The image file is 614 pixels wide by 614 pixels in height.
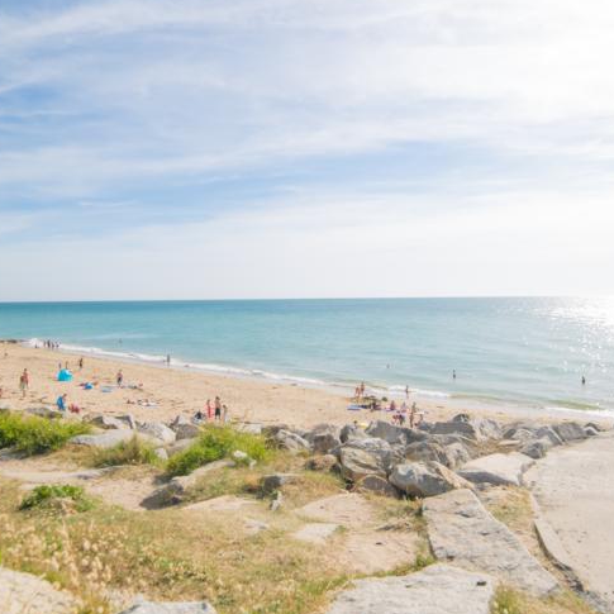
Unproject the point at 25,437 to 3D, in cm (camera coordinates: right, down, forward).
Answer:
(-618, 290, 1203)

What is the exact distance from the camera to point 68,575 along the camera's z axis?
13.8ft

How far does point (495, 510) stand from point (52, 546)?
5.80 meters

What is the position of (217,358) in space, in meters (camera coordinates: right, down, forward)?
(-10.40, 6.19, 62.10)

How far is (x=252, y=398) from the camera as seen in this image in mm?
36680

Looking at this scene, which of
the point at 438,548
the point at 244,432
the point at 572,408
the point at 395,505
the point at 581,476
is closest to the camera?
the point at 438,548

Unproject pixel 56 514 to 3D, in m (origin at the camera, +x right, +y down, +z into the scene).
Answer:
(-3.21, 2.69, 6.99)

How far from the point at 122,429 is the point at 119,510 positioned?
7.29m

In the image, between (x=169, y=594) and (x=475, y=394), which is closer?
(x=169, y=594)

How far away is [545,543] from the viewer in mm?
6221

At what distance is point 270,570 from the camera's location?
5375 millimetres

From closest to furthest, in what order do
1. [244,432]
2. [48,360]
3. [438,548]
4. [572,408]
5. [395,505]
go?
1. [438,548]
2. [395,505]
3. [244,432]
4. [572,408]
5. [48,360]

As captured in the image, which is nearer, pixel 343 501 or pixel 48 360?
pixel 343 501

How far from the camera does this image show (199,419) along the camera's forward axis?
2751cm

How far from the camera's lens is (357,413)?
32.1 metres

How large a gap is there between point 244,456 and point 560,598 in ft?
22.1

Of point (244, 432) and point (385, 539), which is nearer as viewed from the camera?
point (385, 539)

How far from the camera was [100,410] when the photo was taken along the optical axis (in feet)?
103

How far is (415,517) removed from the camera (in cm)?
722

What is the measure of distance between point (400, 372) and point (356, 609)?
45820 mm

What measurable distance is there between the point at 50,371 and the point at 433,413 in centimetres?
3570

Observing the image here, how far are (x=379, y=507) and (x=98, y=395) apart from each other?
33380 millimetres

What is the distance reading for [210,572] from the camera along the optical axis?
516 centimetres
